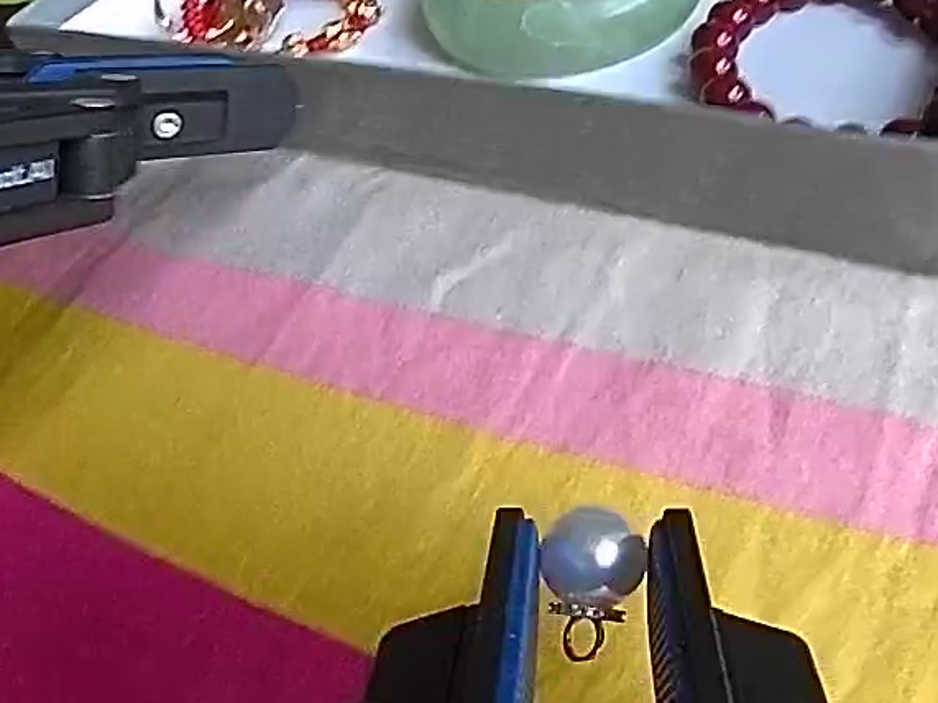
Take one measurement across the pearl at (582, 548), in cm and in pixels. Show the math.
True size ≈ 1.2 cm
Edges: (557, 519), (623, 597)
Size in the image = sqrt((623 - 557)^2 + (597 - 519)^2) = 102 px
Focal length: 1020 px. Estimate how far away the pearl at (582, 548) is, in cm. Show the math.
Depth = focal length * true size / size in the image = 1020 * 1.2 / 102 = 12.0 cm
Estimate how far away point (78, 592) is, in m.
0.17
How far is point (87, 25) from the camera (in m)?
0.31
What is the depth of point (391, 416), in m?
0.18
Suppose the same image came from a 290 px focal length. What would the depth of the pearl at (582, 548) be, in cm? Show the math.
Depth = focal length * true size / size in the image = 290 * 1.2 / 102 = 3.4 cm
